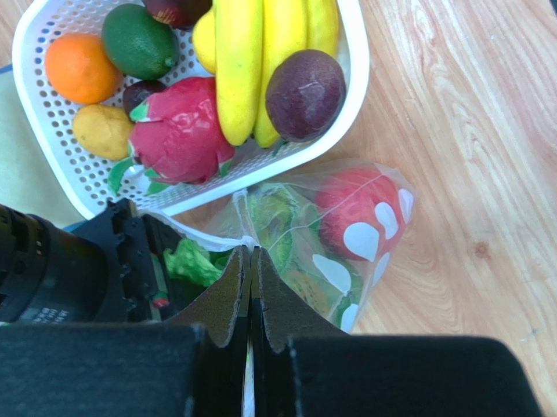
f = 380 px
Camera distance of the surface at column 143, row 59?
353 millimeters
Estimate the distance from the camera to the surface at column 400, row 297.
393 millimeters
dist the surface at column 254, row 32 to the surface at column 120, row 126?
202 millimeters
